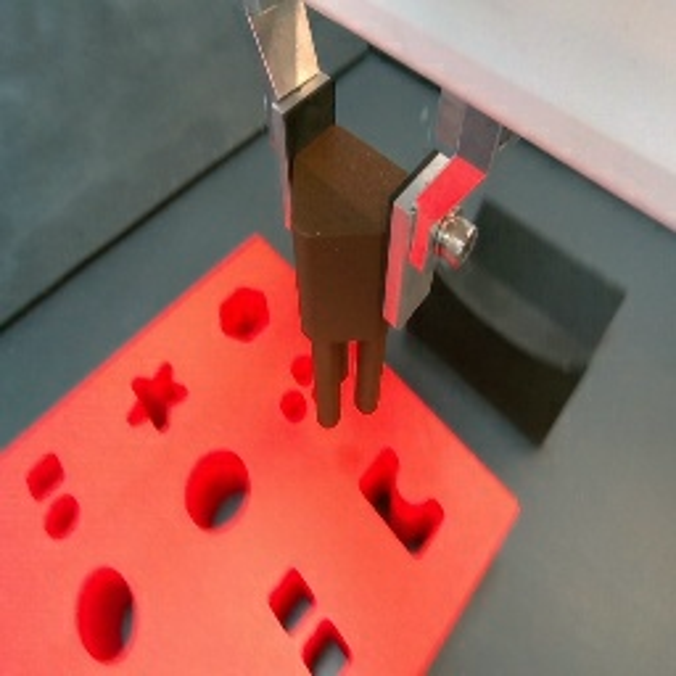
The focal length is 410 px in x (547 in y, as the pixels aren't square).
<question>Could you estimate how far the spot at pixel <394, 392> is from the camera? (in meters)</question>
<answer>0.253 m.</answer>
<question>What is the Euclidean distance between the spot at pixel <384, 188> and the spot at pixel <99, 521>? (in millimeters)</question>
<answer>206 mm.</answer>
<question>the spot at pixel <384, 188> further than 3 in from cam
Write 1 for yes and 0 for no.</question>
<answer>1</answer>
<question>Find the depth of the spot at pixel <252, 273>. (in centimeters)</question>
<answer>30.3 cm.</answer>
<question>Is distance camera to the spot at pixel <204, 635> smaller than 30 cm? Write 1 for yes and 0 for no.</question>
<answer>1</answer>
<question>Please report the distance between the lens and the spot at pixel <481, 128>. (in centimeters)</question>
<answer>9.1 cm.</answer>
